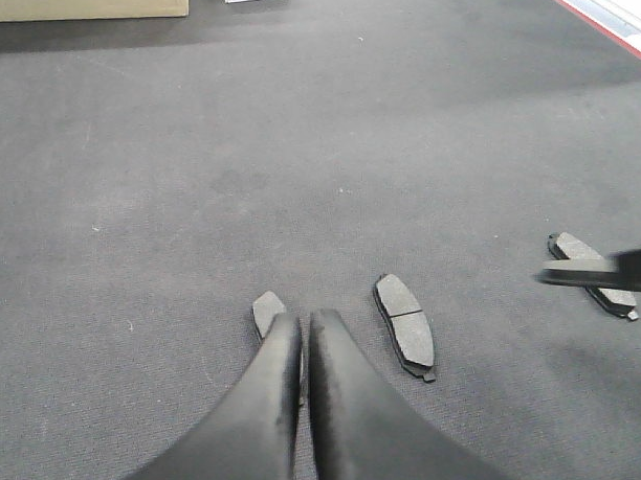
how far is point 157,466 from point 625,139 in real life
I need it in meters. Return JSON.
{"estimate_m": 0.805}
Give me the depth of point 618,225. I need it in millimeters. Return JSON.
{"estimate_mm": 599}
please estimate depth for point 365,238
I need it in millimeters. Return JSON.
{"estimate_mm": 562}
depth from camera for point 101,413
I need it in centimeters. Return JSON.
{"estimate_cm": 41.3}
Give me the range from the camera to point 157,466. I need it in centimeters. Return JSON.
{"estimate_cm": 6.9}
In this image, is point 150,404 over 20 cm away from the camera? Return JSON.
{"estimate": true}
